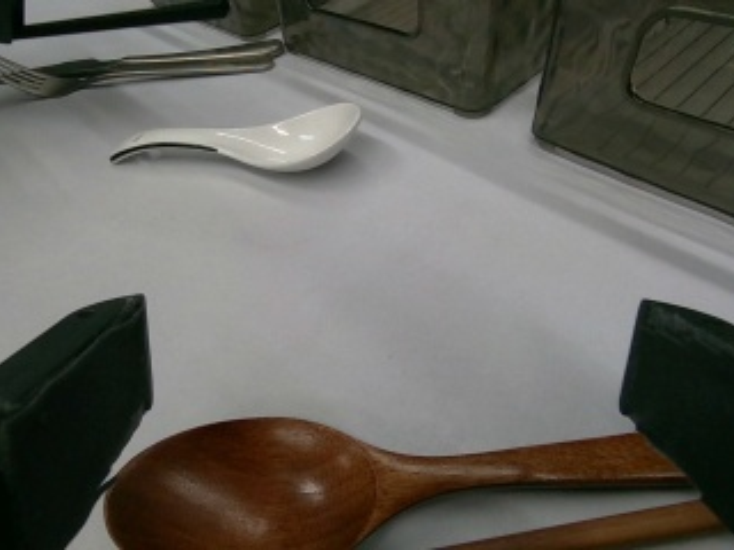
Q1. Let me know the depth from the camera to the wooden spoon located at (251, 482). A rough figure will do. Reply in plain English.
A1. Roughly 12 cm.

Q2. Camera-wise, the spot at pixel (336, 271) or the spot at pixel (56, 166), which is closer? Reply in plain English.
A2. the spot at pixel (336, 271)

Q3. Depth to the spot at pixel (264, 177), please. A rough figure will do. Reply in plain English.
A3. Close to 23 cm.

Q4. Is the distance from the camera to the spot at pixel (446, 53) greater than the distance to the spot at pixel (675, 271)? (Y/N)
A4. Y.

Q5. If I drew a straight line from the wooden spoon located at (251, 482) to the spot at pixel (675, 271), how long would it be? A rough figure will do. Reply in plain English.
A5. It's about 15 cm.

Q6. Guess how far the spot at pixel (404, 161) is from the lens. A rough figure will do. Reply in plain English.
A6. The depth is 22 cm.

